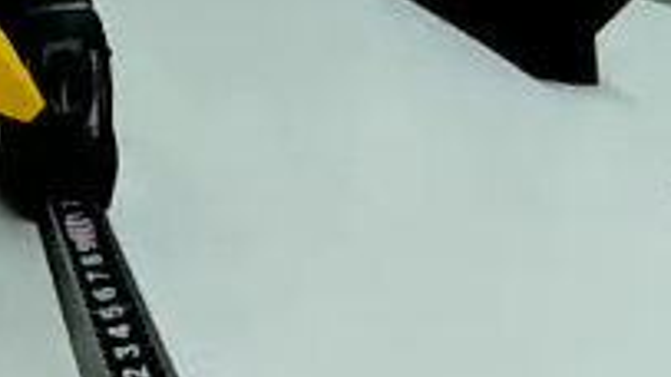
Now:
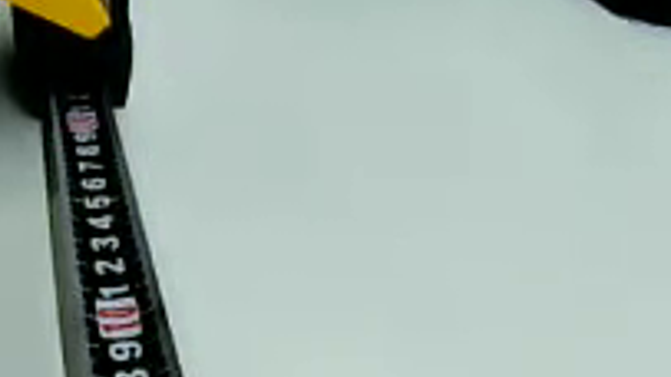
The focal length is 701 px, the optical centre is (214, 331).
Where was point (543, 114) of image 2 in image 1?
[477, 188]
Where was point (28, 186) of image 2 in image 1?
[34, 281]
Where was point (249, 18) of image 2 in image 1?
[206, 103]
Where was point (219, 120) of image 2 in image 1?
[197, 214]
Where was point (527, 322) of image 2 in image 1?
out of view
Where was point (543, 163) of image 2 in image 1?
[481, 239]
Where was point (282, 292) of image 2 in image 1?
out of view
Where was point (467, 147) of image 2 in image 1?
[415, 228]
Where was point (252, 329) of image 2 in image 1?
out of view
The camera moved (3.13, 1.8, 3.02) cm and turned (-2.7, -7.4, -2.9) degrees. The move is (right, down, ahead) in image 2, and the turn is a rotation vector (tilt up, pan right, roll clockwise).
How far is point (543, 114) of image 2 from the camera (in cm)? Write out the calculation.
Match in image 1: (477, 188)
Lens distortion: too large to triangulate
Depth by eye ≈ 27.9 cm
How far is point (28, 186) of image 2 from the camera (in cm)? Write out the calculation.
Match in image 1: (34, 281)
Lens distortion: too large to triangulate
Depth by eye ≈ 22.8 cm
